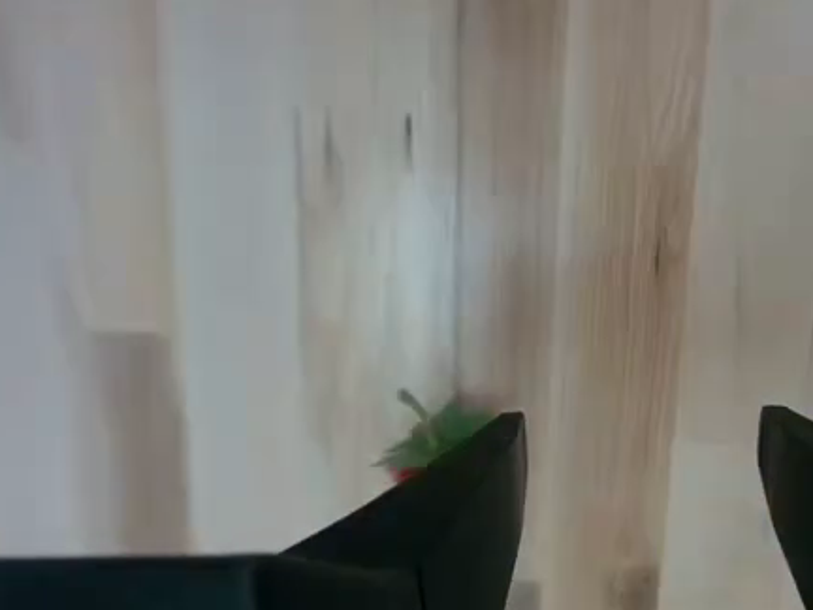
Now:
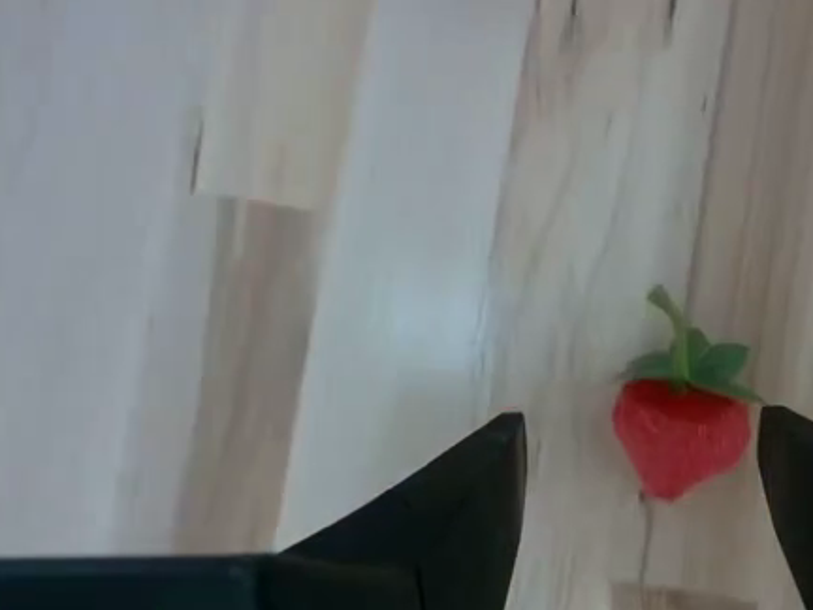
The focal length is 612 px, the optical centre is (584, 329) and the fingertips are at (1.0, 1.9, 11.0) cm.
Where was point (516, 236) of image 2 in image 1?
[319, 335]
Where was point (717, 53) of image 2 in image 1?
[452, 170]
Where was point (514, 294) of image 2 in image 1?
[324, 382]
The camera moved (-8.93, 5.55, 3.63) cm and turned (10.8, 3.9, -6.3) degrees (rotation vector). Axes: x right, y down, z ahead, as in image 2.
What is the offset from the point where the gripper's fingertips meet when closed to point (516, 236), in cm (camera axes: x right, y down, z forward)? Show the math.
Same point in image 1: (319, 335)
Lens distortion: small
Corrected for the turn = (319, 335) rotated by (-10.8, -3.9, 6.3) degrees = (258, 421)
Disparity in x = 258 − 516 = -258 px
Pixels from centre = 258 − 584 = -326 px
Depth = (focal length × move right − pixels from centre × move ahead) ÷ disparity = (612 × (-8.93) − (-326) × 3.63) ÷ (-258) = (-5465.16 − (-1183.38)) ÷ (-258) = -4281.78 ÷ (-258) = 16.6 cm
Right of the camera = (x − centre x) × depth ÷ focal length = (516 − 584) × 16.6 ÷ 612 = -1.8 cm
Down from the camera = (y − centre y) × depth ÷ focal length = (236 − 329) × 16.6 ÷ 612 = -2.5 cm
From the fingertips = (right, down, depth) − fingertips = (-1.8, -2.5, 16.6) − (1.0, 1.9, 11.0) = (-2.8, -4.4, 5.6) cm
Between the fingers? no
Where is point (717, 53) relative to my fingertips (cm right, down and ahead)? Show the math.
Same point in image 1: (452, 170)
Lens distortion: small
Corrected for the turn = (452, 170) rotated by (-10.8, -3.9, 6.3) degrees = (425, 272)
Disparity in x = 425 − 717 = -292 px
Pixels from centre = 425 − 584 = -159 px
Depth = (focal length × move right − pixels from centre × move ahead) ÷ disparity = (612 × (-8.93) − (-159) × 3.63) ÷ (-292) = (-5465.16 − (-577.17)) ÷ (-292) = -4887.99 ÷ (-292) = 16.7 cm
Right of the camera = (x − centre x) × depth ÷ focal length = (717 − 584) × 16.7 ÷ 612 = 3.6 cm
Down from the camera = (y − centre y) × depth ÷ focal length = (53 − 329) × 16.7 ÷ 612 = -7.5 cm
From the fingertips = (right, down, depth) − fingertips = (3.6, -7.5, 16.7) − (1.0, 1.9, 11.0) = (2.6, -9.4, 5.7) cm
Between the fingers? no
